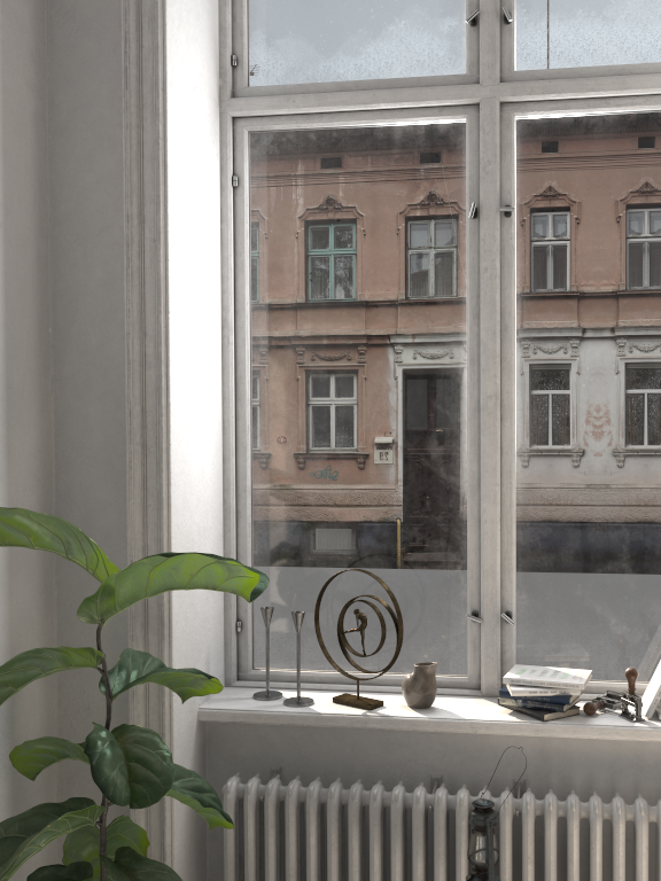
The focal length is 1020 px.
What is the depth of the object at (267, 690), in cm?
327.9
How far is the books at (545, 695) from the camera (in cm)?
311.6
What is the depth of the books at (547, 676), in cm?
311.9
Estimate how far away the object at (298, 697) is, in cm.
320.4
